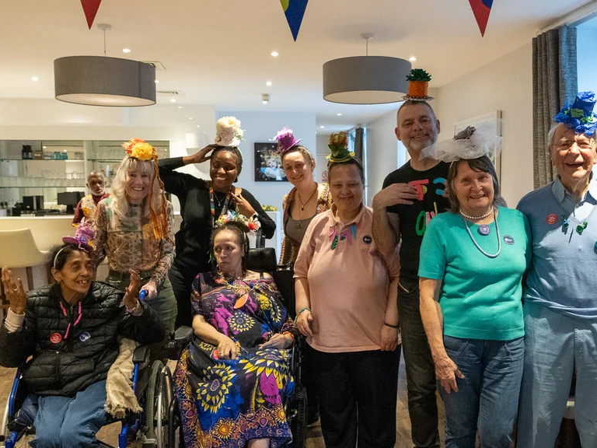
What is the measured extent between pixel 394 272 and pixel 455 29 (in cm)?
327

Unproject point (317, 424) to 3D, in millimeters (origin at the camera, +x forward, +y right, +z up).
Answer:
(3199, 116, -1201)

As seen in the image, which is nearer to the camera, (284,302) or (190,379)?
(190,379)

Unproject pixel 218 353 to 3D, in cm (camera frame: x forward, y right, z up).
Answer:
(234, -34, -56)

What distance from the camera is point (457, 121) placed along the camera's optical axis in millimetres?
6986

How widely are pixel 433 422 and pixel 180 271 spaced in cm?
153

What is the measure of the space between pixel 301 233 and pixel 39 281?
3727 mm

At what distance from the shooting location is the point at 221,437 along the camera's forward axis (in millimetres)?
2202

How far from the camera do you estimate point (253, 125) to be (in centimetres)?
1033

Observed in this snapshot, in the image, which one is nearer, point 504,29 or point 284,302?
point 284,302

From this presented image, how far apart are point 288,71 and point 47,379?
4953 mm

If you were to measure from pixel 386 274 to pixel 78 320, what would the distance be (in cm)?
133

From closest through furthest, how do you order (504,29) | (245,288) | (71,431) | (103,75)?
(71,431)
(245,288)
(103,75)
(504,29)

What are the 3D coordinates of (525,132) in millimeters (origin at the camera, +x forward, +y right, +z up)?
(5065, 2217, 891)

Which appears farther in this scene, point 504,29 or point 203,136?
point 203,136

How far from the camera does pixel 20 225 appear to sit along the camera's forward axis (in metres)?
5.47

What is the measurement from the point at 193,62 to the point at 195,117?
342 centimetres

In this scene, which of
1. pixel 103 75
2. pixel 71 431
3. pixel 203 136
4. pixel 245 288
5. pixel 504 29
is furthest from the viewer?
pixel 203 136

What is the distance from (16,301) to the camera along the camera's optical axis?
86.3 inches

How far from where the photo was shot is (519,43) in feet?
16.7

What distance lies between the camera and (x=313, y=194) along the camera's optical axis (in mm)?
3106

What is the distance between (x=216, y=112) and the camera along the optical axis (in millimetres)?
10047

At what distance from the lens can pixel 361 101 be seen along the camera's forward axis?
4381 mm
